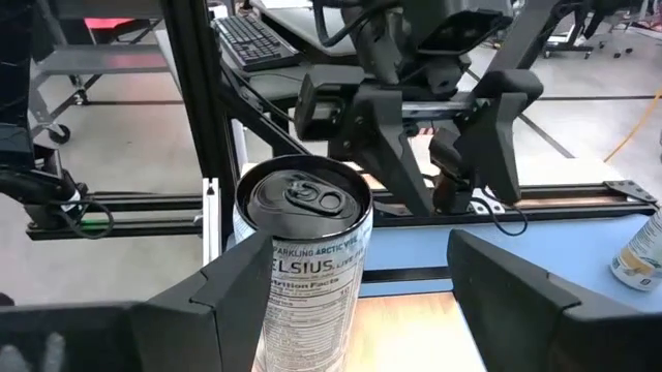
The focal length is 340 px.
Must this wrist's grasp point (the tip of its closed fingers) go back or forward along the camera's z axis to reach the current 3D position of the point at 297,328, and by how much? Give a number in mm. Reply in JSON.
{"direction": "forward", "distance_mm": 31}

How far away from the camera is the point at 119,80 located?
278.2 cm

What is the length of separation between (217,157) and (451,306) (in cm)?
31.2

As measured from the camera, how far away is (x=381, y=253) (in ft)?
1.620

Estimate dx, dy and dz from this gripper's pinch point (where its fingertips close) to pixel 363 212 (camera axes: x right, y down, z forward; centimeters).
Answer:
(0.0, -0.9, 2.1)

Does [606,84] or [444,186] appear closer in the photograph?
[444,186]

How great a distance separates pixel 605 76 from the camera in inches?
143.39

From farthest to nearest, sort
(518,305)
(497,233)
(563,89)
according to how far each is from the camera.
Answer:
(563,89), (497,233), (518,305)

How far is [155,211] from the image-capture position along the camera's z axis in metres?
0.523

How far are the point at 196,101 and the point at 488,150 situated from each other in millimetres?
297

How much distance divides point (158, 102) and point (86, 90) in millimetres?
639

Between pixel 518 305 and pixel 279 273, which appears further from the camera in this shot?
pixel 279 273

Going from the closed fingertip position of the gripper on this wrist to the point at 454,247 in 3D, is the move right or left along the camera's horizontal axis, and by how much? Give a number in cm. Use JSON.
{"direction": "right", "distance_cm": 2.5}

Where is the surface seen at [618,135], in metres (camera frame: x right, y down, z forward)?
(2.286, -0.416, 2.677)

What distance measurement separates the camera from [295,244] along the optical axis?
11.5cm

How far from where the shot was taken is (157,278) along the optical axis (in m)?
1.433

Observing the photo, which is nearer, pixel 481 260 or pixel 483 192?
pixel 481 260

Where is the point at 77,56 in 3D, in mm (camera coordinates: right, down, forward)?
(-1667, -845, 2133)

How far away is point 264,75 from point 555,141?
2583 mm

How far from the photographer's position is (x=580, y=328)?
5.5 centimetres

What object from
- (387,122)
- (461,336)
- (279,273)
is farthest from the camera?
(461,336)

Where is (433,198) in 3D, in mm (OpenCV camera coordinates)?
(164, 20, 559)

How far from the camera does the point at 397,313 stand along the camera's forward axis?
257mm

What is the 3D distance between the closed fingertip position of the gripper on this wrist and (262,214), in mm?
38

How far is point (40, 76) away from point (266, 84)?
2037mm

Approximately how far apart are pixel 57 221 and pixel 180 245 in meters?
1.188

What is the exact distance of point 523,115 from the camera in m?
2.878
